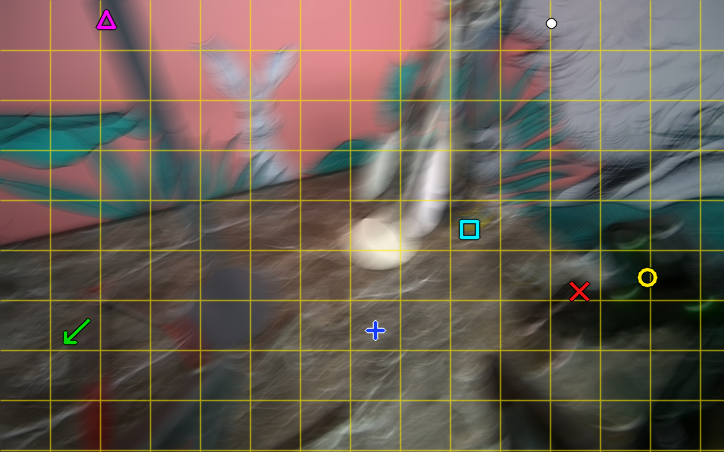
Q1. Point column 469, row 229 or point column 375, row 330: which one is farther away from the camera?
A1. Point column 469, row 229 is farther.

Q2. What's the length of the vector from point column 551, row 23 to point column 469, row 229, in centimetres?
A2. 51.5 cm or so.

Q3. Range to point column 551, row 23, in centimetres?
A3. Somewhere near 62.2 cm.

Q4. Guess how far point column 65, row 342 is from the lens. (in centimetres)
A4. Roughly 35.9 cm from the viewpoint.

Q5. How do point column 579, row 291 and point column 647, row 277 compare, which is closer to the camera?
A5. point column 647, row 277

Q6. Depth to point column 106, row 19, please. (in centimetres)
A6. 16.4 cm or so.

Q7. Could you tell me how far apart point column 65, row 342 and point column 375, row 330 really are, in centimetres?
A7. Around 45.1 cm.

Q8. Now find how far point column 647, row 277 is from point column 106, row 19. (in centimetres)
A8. I get 58.1 cm.

